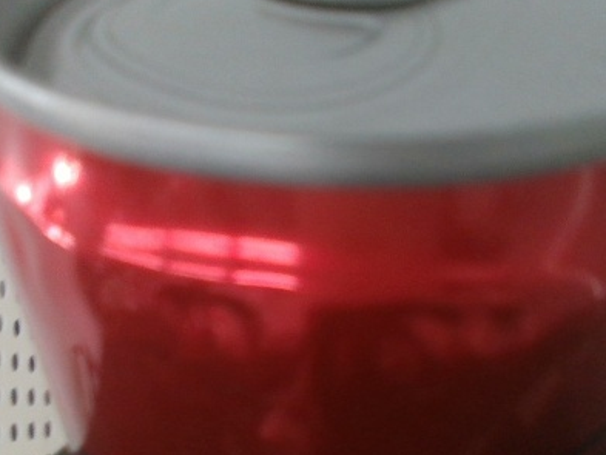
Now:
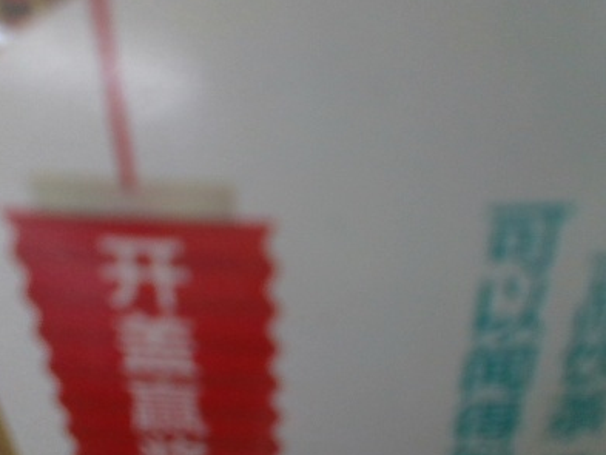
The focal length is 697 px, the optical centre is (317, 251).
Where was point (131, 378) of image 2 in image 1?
moved
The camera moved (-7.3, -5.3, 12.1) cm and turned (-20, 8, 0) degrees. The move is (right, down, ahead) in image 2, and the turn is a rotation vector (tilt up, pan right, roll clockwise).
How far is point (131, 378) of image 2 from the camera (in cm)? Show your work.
In image 1: it moved, so can't triangulate
Depth by eye ≈ 6.7 cm
